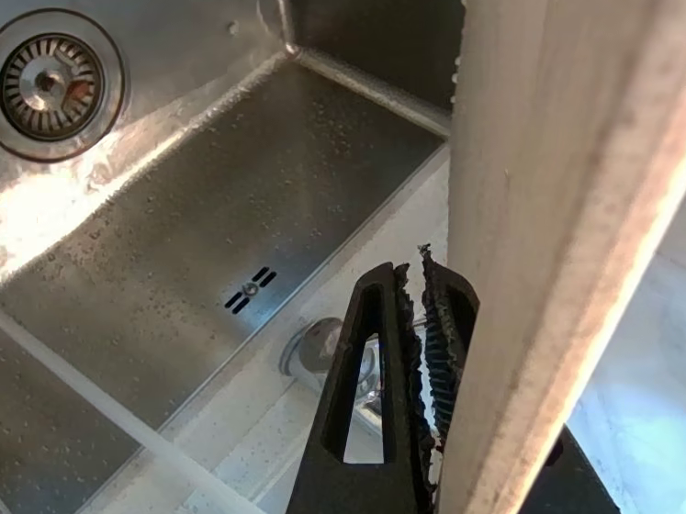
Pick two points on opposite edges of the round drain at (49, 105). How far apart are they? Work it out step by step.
Actual span: about 11.4 cm
Endpoints: (49, 10), (49, 161)
Apparent span = 161 - 10 = 151 px
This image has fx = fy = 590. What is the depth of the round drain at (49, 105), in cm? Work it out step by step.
Distance = focal length * actual span / apparent span = 590 * 11.4 / 151 = 44.5 cm
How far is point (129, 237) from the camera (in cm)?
51.9
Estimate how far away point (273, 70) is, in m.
0.610
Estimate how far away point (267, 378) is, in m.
0.483
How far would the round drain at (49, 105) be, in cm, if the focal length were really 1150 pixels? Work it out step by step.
Distance = focal length * actual span / apparent span = 1150 * 11.4 / 151 = 86.8 cm
